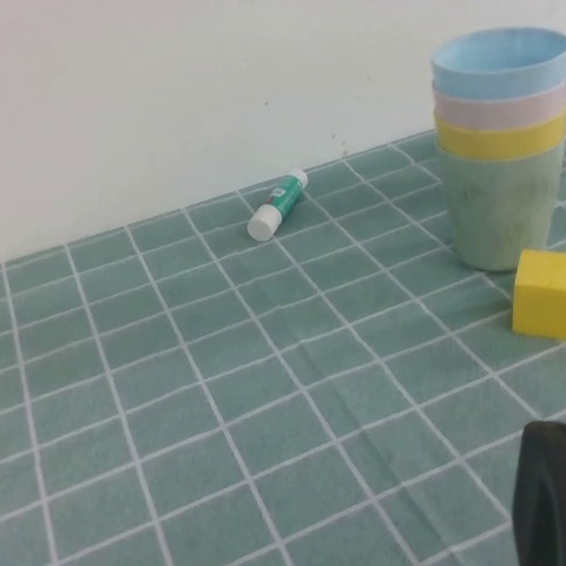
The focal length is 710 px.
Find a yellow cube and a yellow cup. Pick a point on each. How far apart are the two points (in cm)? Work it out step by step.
Yellow cube: at (551, 277), depth ≈ 40.2 cm
Yellow cup: at (475, 144), depth ≈ 40.4 cm
Offset across the image ≈ 8.6 cm
Depth offset = 40.4 - 40.2 = 0.2 cm
Total distance = sqrt(offset across the image^2 + depth offset^2) = sqrt(8.6^2 + 0.2^2) = 8.6 cm
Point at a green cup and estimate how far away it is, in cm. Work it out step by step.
Position in the image: (501, 201)
Opposite edges: (447, 211), (554, 203)
Apparent size = sqrt((554 - 447)^2 + (211 - 203)^2) = 107 px
Real size ≈ 6.6 cm
Distance from the camera = focal length * real size / apparent size = 710 * 6.6 / 107 = 43.8 cm
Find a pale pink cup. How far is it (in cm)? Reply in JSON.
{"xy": [530, 111], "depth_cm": 39.2}
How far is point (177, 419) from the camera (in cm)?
40.2
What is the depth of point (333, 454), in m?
0.367
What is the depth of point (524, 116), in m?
0.393
